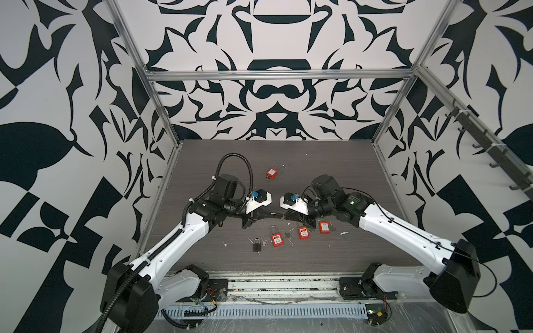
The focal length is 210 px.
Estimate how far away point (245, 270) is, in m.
0.801
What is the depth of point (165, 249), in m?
0.457
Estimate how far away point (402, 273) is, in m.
0.561
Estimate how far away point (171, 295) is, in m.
0.535
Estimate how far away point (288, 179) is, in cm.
106.9
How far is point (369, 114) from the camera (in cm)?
116.0
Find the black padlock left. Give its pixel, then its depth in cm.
(257, 246), 85.2 cm
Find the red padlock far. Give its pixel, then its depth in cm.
(272, 172), 108.1 cm
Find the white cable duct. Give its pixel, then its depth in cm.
(264, 311), 71.5 cm
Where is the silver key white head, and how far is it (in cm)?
(287, 235), 88.4 cm
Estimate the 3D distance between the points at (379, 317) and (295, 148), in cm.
82.9
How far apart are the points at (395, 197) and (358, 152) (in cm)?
30.7
